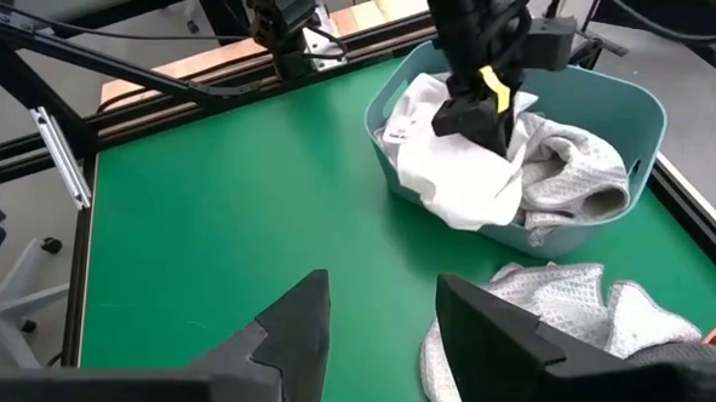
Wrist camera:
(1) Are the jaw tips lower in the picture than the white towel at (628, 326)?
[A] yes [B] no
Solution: B
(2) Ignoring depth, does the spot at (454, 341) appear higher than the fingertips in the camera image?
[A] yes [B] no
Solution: B
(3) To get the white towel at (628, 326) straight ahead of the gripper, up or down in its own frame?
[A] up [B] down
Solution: B
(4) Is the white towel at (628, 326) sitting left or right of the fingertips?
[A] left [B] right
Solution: B
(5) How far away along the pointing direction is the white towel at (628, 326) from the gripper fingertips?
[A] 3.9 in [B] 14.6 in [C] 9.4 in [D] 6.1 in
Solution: D
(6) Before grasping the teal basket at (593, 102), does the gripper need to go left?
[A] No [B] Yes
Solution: A
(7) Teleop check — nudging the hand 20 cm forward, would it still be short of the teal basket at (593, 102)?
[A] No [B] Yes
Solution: B
